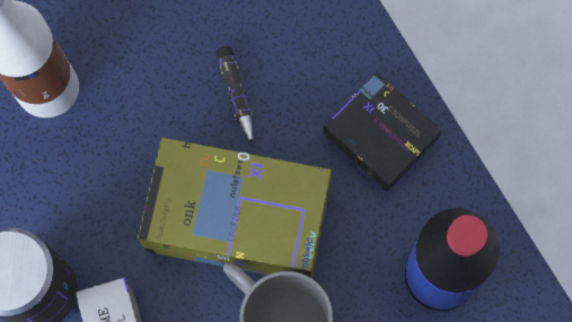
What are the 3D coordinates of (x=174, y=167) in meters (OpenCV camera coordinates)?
(-0.099, 0.006, 1.017)

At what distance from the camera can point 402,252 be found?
41.61 inches

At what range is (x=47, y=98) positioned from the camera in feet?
3.456

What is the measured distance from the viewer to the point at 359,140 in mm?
1059

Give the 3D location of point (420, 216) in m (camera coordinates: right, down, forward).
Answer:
(0.127, 0.052, 1.066)

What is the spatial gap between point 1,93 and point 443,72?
40.42 inches

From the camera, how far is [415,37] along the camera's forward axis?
1.988 m

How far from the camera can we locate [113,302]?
101.1 centimetres

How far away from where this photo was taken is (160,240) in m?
1.000

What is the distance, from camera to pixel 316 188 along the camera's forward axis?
3.312ft

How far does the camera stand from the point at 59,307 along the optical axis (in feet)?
3.302

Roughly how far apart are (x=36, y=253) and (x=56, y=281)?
0.108ft

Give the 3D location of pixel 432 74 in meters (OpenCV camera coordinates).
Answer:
(0.257, -0.152, 1.970)

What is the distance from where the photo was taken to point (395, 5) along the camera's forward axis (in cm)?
200.6
